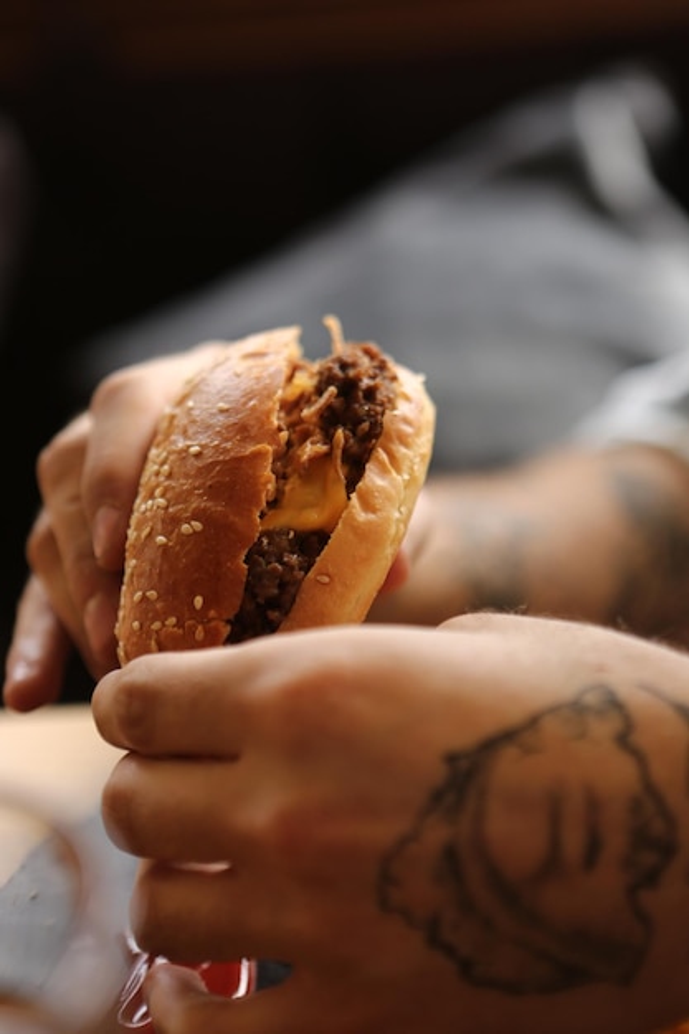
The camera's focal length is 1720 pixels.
Of pixel x=313, y=691 and the hamburger, the camera is closer to pixel x=313, y=691.
The camera sees pixel x=329, y=745 at a depth of 13.5 inches.
Ranking pixel x=209, y=737 and pixel x=646, y=607 by depth, the farther comes out as pixel x=646, y=607.
The direct distance between the hamburger at x=271, y=493 and pixel x=209, y=737 works out to 3.3 inches.
Taking depth into account, pixel x=329, y=745 and pixel x=646, y=607 are 9.4 inches apart.
